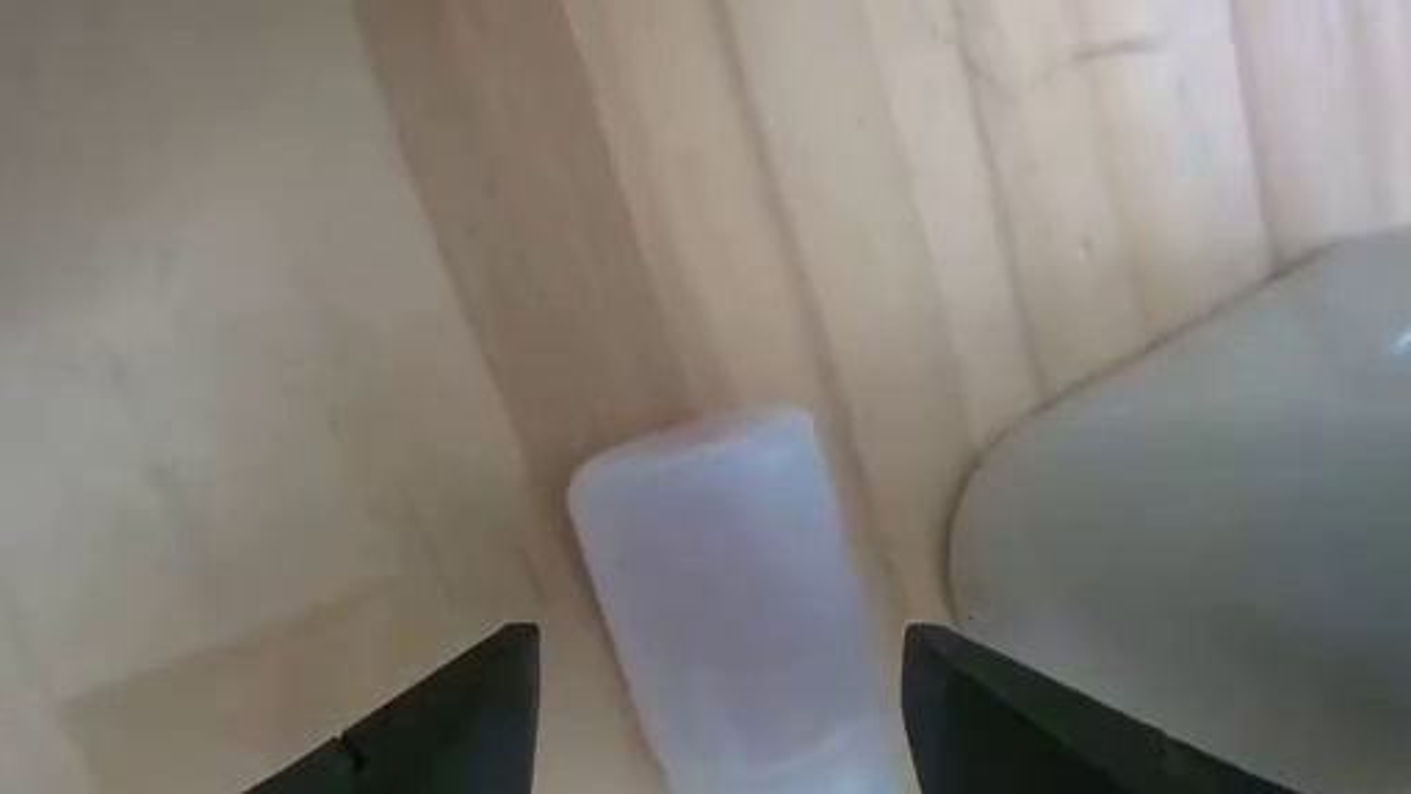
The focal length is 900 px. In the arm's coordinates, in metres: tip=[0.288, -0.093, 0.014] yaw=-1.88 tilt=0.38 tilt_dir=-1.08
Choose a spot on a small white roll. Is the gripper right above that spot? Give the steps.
Small white roll: at (726, 598)
Spot straight below the gripper: (714, 637)
Error right in the image ≈ 0.001 m
Error up in the image ≈ 0.006 m
Image right, in the arm's axes = (cos(yaw), sin(yaw)) = (cos(-1.88), sin(-1.88)) = (-0.304, -0.953)
Image up, in the arm's axes = (-sin(yaw), cos(yaw)) = (0.953, -0.304)
Move = error right · image right + error up · image up = 0.001 · (-0.304, -0.953) + 0.006 · (0.953, -0.304) = (0.005, -0.003) m
New position = tip + move = (0.288, -0.093) + (0.005, -0.003) = (0.293, -0.096) m
Distance to move = √(0.005² + (-0.003)²) = 0.006 m
Lined up (within 0.02 m)? 0.006 < 0.02, so yes
